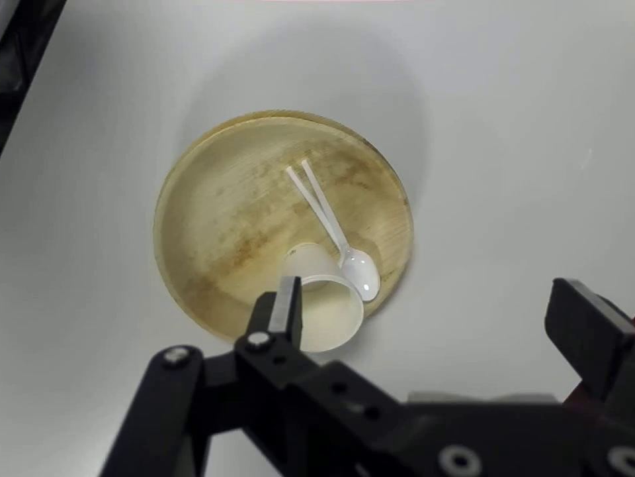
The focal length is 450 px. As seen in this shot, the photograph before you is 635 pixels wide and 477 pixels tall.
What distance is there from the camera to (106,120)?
16.96 inches

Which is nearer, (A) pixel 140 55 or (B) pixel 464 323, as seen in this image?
(A) pixel 140 55

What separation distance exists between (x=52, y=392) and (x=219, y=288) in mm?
234

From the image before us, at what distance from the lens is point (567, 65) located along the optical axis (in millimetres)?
469

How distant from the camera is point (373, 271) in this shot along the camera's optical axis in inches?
18.52

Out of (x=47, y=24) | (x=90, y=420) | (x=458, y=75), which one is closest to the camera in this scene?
(x=47, y=24)

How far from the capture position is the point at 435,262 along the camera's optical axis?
527mm

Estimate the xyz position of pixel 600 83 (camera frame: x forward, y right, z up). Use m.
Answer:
(0.481, 0.307, 0.168)

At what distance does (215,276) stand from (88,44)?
0.792 feet

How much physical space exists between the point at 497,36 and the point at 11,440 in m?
0.695

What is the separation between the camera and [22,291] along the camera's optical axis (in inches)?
18.77

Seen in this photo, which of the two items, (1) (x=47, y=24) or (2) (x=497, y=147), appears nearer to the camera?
(1) (x=47, y=24)

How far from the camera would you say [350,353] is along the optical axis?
55.6cm

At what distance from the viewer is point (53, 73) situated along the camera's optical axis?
1.353ft

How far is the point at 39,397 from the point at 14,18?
15.41 inches

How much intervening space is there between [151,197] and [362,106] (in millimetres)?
231

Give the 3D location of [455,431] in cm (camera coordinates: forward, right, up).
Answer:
(7.7, 2.4, -3.3)

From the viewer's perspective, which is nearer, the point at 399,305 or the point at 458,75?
the point at 458,75

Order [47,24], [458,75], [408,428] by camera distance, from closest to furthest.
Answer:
[408,428] < [47,24] < [458,75]

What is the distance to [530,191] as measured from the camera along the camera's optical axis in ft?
1.683

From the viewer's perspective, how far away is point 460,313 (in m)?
0.557

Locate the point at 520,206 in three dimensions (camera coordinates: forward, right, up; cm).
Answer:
(51.8, 23.6, 3.7)

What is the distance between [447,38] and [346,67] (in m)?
0.105
